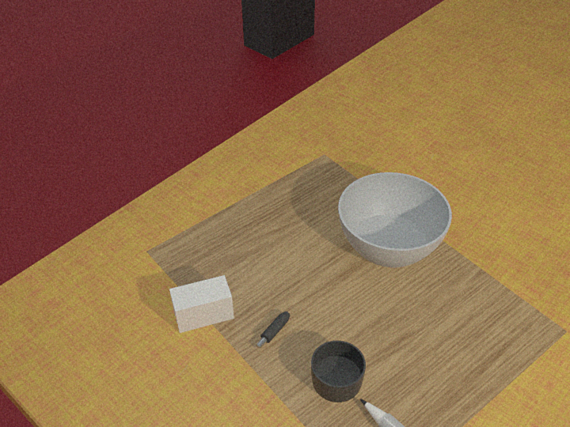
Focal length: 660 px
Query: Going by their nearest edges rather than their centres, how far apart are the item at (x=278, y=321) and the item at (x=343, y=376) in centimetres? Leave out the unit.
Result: 4.8
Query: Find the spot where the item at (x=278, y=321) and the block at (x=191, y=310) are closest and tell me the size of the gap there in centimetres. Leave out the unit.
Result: 3.6
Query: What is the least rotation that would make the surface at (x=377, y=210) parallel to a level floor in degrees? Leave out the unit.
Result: 55
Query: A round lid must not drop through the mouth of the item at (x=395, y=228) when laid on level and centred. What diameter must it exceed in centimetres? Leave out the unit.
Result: 11.1
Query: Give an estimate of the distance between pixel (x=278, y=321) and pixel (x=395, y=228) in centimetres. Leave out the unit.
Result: 18.0
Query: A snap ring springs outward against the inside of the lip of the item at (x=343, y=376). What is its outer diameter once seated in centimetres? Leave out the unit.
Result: 4.4
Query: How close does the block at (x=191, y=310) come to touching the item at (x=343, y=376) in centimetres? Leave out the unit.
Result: 9.4
